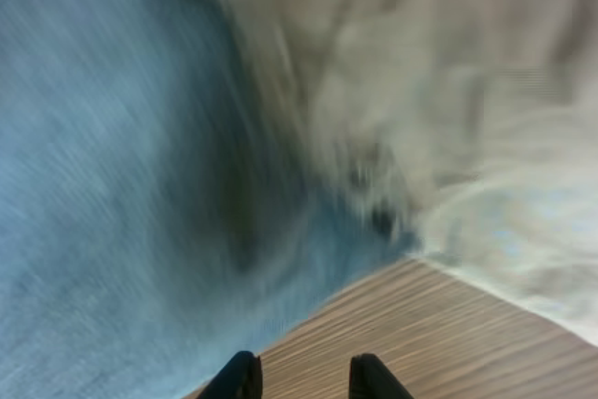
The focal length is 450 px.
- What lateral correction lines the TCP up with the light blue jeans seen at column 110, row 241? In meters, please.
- left 0.062m
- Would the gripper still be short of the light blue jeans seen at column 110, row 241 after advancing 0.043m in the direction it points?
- yes
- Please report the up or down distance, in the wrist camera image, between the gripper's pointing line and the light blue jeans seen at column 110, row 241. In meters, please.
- up 0.003m
